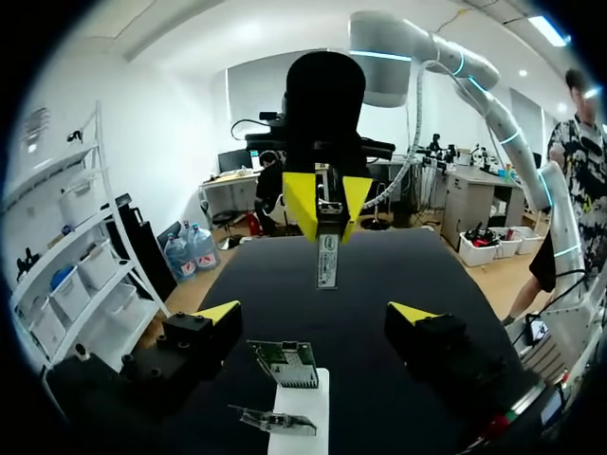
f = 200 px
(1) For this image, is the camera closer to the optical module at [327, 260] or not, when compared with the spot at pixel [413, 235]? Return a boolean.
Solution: true
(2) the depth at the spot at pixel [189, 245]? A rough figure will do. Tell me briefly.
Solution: Close to 1706 millimeters.
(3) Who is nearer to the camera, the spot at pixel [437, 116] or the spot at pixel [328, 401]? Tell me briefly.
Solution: The spot at pixel [328, 401] is in front.
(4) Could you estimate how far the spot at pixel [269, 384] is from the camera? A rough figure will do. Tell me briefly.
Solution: Roughly 246 millimeters from the viewpoint.
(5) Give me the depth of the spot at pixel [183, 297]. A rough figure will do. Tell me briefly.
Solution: The spot at pixel [183, 297] sits about 1487 millimeters away.
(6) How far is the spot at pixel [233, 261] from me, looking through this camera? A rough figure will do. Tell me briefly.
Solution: Roughly 593 millimeters from the viewpoint.
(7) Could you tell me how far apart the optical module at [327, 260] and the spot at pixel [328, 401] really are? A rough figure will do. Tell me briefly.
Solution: 249 millimeters
